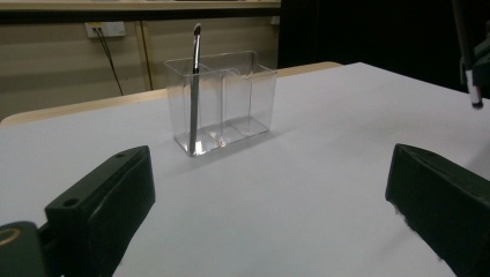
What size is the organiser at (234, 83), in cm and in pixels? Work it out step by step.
Physical size: about 13.0 cm
Edge pixels: (170, 109), (272, 96)
Apparent size = sqrt((272 - 170)^2 + (109 - 96)^2) = 103 px
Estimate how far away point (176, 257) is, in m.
0.191
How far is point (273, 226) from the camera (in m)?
0.220
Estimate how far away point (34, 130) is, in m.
0.336
